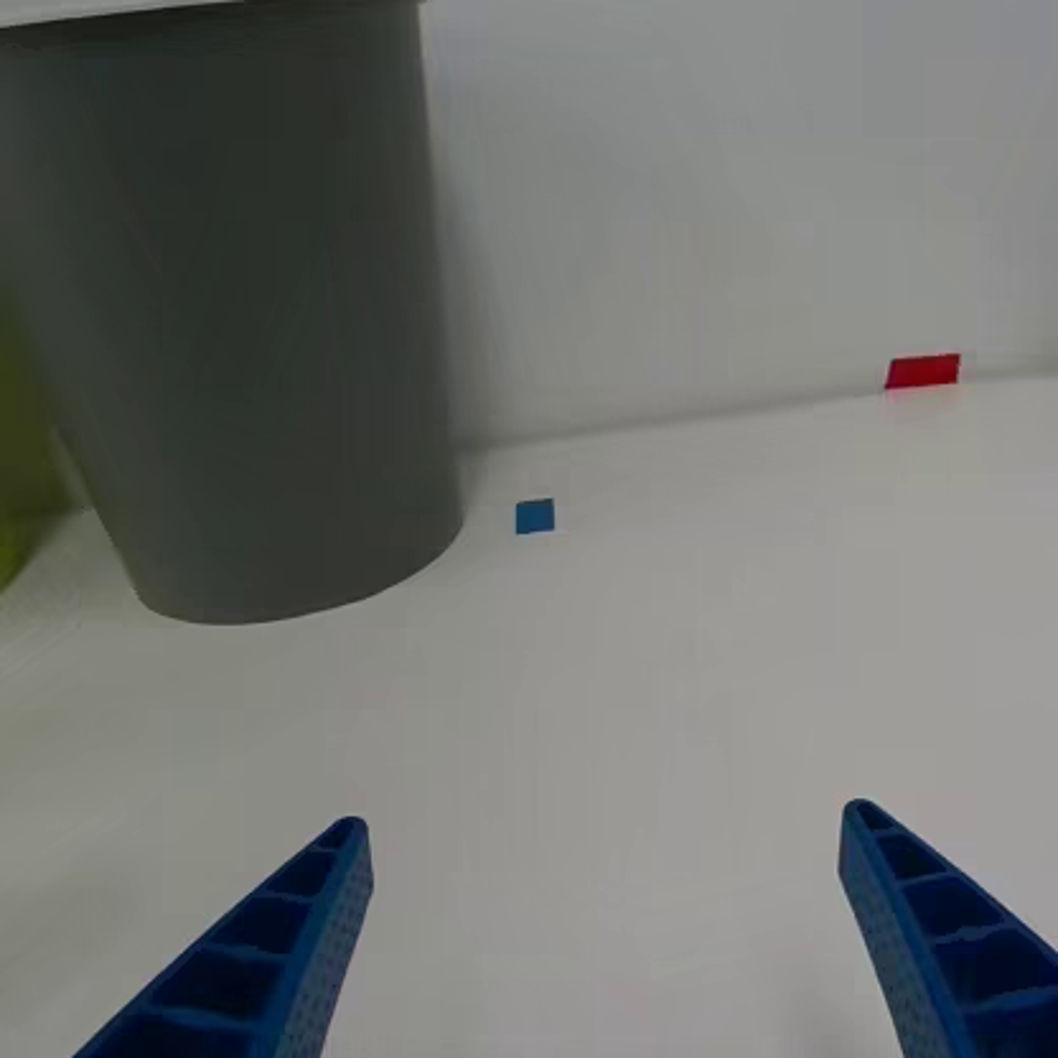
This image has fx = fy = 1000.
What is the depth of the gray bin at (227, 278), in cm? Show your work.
Real size ≈ 22.9 cm
Opposite edges: (199, 5), (248, 619)
Size in the image = sqrt((248 - 199)^2 + (619 - 5)^2) = 616 px
Depth = focal length * real size / size in the image = 1000 * 22.9 / 616 = 37.2 cm
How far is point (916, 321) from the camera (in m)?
0.59
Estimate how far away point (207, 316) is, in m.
0.36
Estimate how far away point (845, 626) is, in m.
0.37
